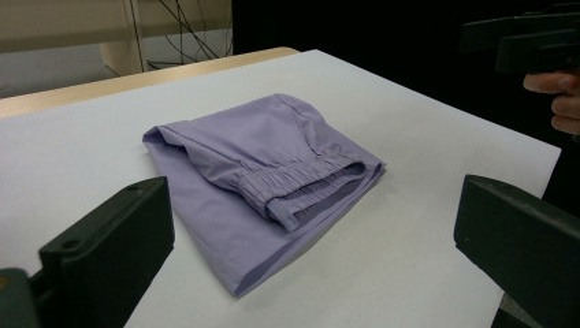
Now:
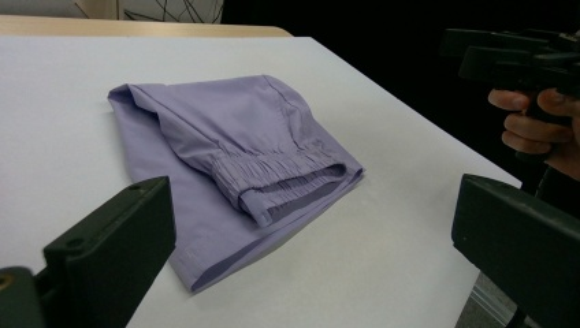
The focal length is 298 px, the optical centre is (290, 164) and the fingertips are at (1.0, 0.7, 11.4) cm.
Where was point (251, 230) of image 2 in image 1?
[281, 235]
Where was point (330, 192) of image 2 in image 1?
[353, 190]
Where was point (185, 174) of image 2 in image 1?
[216, 194]
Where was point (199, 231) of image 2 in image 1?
[234, 242]
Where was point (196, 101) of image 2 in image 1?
[217, 130]
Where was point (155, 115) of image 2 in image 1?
[183, 148]
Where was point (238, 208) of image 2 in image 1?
[267, 217]
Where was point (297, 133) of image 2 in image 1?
[313, 141]
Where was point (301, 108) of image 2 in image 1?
[314, 117]
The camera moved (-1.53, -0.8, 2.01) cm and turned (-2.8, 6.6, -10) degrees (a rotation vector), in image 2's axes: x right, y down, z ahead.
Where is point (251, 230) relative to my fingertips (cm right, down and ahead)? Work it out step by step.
Match in image 1: (281, 235)
Lens distortion: small
Without the rotation = (281, 235) rotated by (2.8, -6.6, 10) degrees = (236, 215)
Disparity in x = 236 - 251 = -15 px
Pixels from centre = 236 - 290 = -54 px
Depth = (focal length * move right - pixels from centre * move ahead) / disparity = (298 * (-1.53) - (-54) * 2.01) / (-15) = (-455.94 - (-108.54)) / (-15) = -347.4 / (-15) = 23.2 cm
Right of the camera = (x - centre x) * depth / focal length = (251 - 290) * 23.2 / 298 = -3.0 cm
Down from the camera = (y - centre y) * depth / focal length = (230 - 164) * 23.2 / 298 = 5.1 cm
From the fingertips = (right, down, depth) - fingertips = (-3.0, 5.1, 23.2) - (1.0, 0.7, 11.4) = (-4.0, 4.4, 11.8) cm
Between the fingers? no
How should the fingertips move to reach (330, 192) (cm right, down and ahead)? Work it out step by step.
Match in image 1: (353, 190)
Lens distortion: small
Without the rotation = (353, 190) rotated by (2.8, -6.6, 10) degrees = (314, 182)
Disparity in x = 314 - 330 = -16 px
Pixels from centre = 314 - 290 = 24 px
Depth = (focal length * move right - pixels from centre * move ahead) / disparity = (298 * (-1.53) - 24 * 2.01) / (-16) = (-455.94 - 48.24) / (-16) = -504.18 / (-16) = 31.5 cm
Right of the camera = (x - centre x) * depth / focal length = (330 - 290) * 31.5 / 298 = 4.2 cm
Down from the camera = (y - centre y) * depth / focal length = (192 - 164) * 31.5 / 298 = 3.0 cm
From the fingertips = (right, down, depth) - fingertips = (4.2, 3.0, 31.5) - (1.0, 0.7, 11.4) = (3.2, 2.3, 20.1) cm
Between the fingers? no
